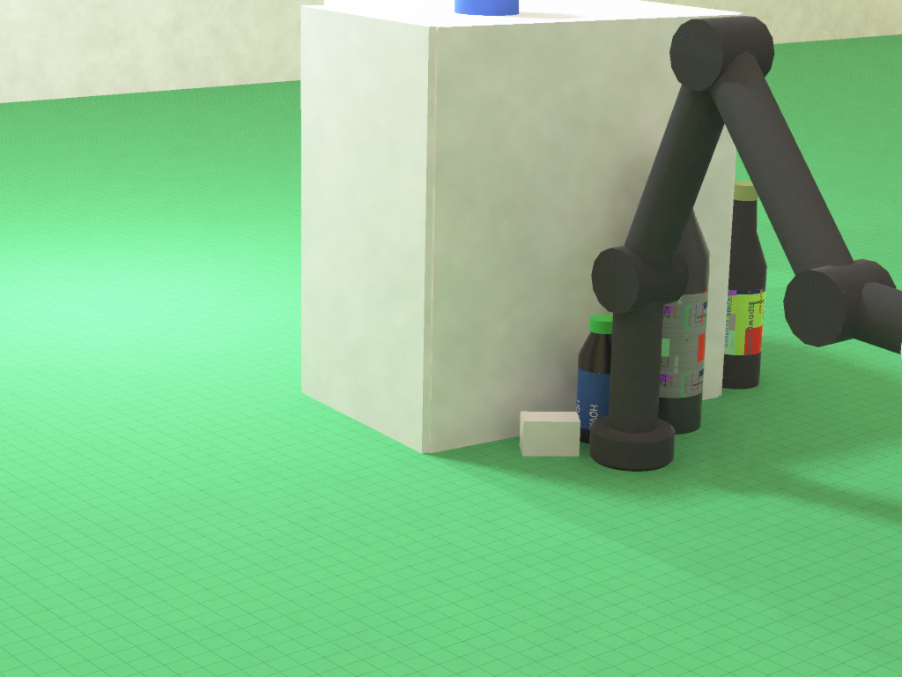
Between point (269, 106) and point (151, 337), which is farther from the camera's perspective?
point (269, 106)

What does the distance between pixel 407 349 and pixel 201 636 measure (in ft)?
1.647

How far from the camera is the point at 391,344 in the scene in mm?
1839

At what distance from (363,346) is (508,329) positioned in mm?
158

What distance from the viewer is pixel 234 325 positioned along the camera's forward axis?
7.505ft

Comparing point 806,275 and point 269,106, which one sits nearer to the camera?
point 806,275

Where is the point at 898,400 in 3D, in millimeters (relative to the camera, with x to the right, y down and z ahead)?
(501, 69, 2029)

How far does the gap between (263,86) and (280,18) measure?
19.7 centimetres

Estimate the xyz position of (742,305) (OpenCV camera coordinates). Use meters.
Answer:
(0.327, -0.037, 2.034)

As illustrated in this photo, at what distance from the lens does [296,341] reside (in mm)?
2220

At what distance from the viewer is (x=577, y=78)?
1.815 m

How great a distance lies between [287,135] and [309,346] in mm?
1885

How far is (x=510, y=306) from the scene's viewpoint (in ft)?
6.015

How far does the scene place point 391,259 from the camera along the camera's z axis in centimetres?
181.8

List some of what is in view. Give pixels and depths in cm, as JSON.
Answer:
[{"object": "bottle", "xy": [744, 293], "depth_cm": 203.0}]

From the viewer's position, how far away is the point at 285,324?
7.536 feet

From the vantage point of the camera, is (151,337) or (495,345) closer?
(495,345)

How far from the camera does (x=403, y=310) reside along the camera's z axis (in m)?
1.811
